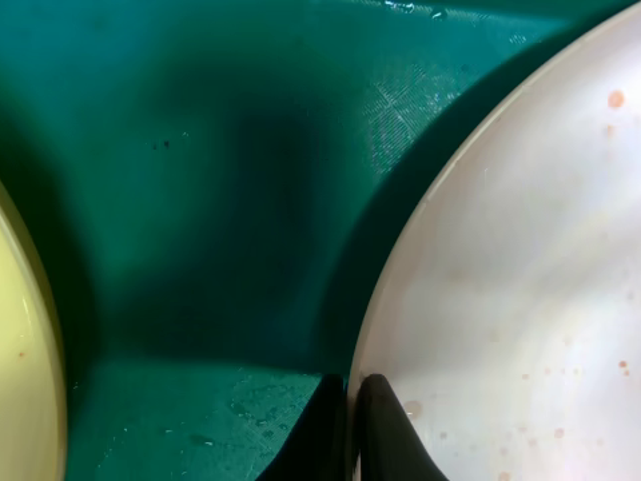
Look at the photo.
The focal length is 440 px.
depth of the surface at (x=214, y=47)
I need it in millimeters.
Roughly 88 millimeters from the viewpoint.

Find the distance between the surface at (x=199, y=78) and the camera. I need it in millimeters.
About 90 millimeters.

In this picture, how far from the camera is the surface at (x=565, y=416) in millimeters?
I'd say 105 millimeters.

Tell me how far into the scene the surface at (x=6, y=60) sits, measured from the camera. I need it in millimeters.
It's about 89 millimeters away.

